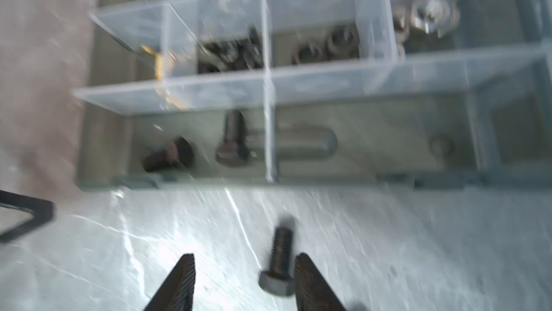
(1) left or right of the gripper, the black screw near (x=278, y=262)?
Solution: Right
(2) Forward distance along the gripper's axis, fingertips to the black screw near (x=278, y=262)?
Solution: 4 centimetres
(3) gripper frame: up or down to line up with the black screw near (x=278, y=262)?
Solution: Down
